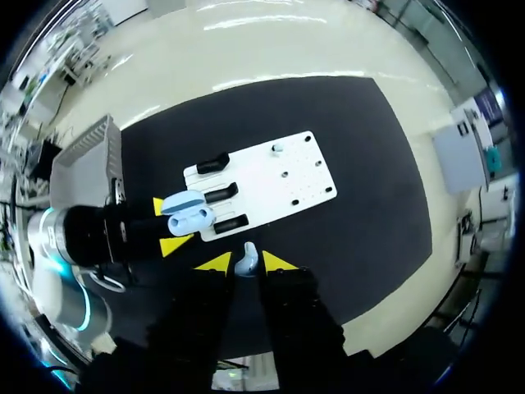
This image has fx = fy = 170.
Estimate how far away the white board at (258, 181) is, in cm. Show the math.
Actual size: about 15.8 cm
Edges: (247, 148), (271, 221)
Size in the image = sqrt((271 - 247)^2 + (221 - 148)^2) = 77 px
Distance from the camera = focal length * actual size / size in the image = 170 * 15.8 / 77 = 34.9 cm
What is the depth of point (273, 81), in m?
0.398
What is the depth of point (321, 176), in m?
0.351
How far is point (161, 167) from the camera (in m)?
0.355
